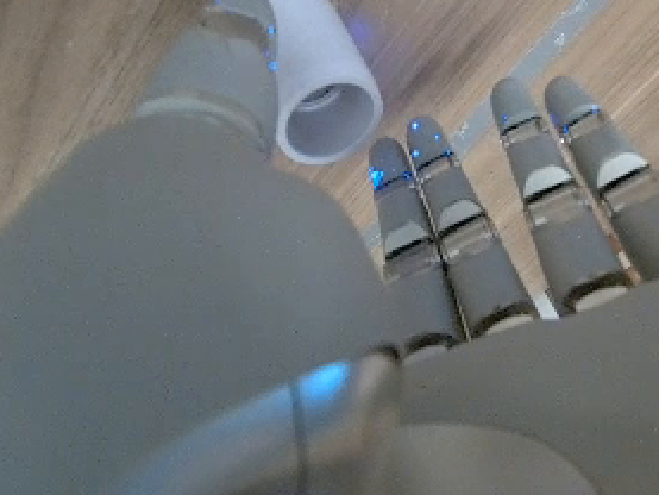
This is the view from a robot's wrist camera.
Which is farther away in this picture, pixel column 457, row 1 or the connector @ column 312, row 72?
Answer:
Pixel column 457, row 1
Give me the depth of pixel column 110, row 58.
Answer:
~170 millimeters
Which of these two is further from the camera: pixel column 650, row 27, pixel column 98, row 91?
Answer:
Pixel column 650, row 27
What depth would a depth sensor at the camera report for pixel column 134, row 86?
Answer:
~180 millimeters
Please report the distance between the lens and pixel column 20, row 29.
Answer:
~156 millimeters
Report the point-to-point distance between pixel column 457, row 1 and the connector @ column 312, row 72.
Answer:
~83 millimeters
distance from camera to pixel column 465, row 58?
Answer:
~215 millimeters
Distance of pixel column 98, row 91 relative to pixel column 20, row 29?
Answer:
~26 millimeters
